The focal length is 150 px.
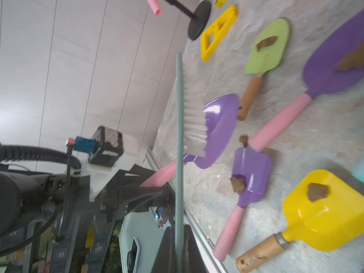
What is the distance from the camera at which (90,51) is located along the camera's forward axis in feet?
1.851

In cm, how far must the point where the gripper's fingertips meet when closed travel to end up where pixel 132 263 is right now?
70.9

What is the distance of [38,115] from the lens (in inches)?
21.90

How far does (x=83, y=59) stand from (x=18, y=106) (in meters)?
0.272

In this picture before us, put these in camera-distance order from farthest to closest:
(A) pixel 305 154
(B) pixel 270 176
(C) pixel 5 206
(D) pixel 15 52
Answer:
1. (D) pixel 15 52
2. (B) pixel 270 176
3. (A) pixel 305 154
4. (C) pixel 5 206

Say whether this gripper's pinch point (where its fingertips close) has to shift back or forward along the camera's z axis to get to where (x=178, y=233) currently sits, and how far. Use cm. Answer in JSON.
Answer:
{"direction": "back", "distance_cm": 1.8}

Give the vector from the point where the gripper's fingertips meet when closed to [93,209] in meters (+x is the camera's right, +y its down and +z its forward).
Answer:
(-0.123, 0.041, 0.115)

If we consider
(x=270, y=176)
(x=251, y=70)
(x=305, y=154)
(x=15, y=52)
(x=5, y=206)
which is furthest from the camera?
(x=15, y=52)

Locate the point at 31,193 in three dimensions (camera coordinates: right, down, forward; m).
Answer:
(-0.154, 0.054, 0.148)

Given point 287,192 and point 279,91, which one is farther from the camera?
point 279,91

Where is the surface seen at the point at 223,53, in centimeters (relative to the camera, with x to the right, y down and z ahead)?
(11.3, -21.4, 44.1)

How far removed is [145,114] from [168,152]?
22.7cm

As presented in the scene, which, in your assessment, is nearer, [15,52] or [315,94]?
[315,94]

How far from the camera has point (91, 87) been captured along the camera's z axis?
599mm

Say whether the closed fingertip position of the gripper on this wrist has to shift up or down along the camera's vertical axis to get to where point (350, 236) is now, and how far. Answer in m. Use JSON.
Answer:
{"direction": "down", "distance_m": 0.047}

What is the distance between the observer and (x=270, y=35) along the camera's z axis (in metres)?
0.320

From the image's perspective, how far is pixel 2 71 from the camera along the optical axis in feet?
1.594

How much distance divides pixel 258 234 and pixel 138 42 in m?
0.690

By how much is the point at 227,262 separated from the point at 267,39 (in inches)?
16.55

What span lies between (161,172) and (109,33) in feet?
1.838

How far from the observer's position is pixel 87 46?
0.557 metres

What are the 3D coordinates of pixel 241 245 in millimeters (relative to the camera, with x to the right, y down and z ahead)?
(112, 192, 282)

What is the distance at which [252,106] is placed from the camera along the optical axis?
0.326m

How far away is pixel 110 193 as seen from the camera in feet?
0.711

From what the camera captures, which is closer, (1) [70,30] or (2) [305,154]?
(2) [305,154]

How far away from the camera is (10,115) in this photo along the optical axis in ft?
1.716

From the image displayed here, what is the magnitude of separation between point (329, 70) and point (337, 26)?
0.064 m
